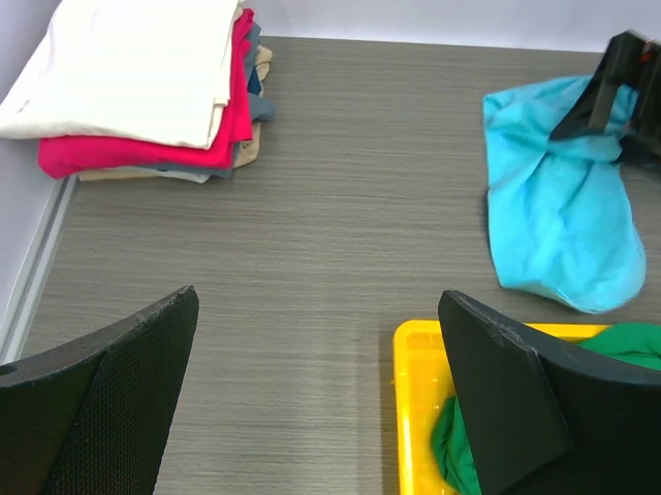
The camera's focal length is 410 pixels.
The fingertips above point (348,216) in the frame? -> No
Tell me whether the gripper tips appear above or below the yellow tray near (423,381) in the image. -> Above
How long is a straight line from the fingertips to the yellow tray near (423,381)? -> About 29.3 cm
